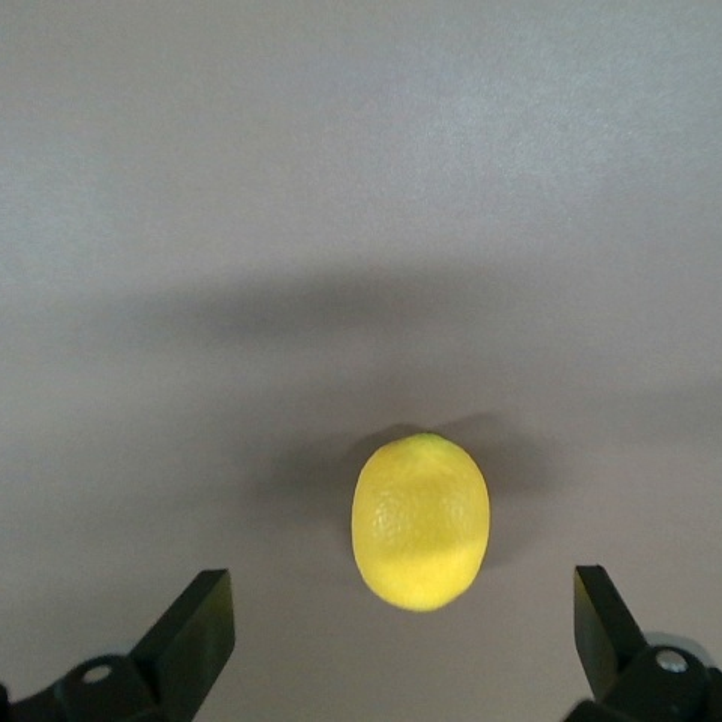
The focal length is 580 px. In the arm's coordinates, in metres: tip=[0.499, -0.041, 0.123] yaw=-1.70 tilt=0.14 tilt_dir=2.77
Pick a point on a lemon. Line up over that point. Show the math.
Lemon: pixel (420, 503)
Where the gripper would land: (423, 444)
Error right in the picture ≈ -0.001 m
Error up in the picture ≈ -0.019 m
Picture right, in the arm's axes = (cos(yaw), sin(yaw)) = (cos(-1.70), sin(-1.70)) = (-0.129, -0.992)
Picture up, in the arm's axes = (-sin(yaw), cos(yaw)) = (0.992, -0.129)
Move = error right × picture right + error up × picture up = -0.001 × (-0.129, -0.992) + (-0.019) × (0.992, -0.129) = (-0.019, 0.003) m
New position = tip + move = (0.499, -0.041) + (-0.019, 0.003) = (0.480, -0.038) m
Distance to move = √((-0.019)² + 0.003²) = 0.019 m
Lined up before moving (within 0.02 m)? 0.019 < 0.02, so yes
